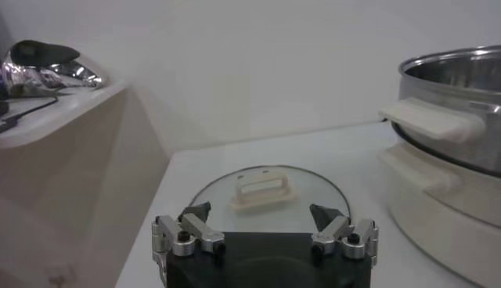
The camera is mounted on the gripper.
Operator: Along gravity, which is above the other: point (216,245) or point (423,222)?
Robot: Point (216,245).
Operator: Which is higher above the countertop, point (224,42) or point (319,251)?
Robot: Point (224,42).
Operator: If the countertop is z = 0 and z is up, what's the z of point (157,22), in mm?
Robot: Around 316 mm.
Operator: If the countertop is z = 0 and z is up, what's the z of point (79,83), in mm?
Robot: Around 222 mm.
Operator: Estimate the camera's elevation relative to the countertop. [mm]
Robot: Around 308 mm.
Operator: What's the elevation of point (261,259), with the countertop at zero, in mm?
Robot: Around 209 mm.
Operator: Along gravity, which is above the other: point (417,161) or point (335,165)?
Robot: Point (417,161).
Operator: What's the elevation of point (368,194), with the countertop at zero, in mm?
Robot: Around 0 mm.
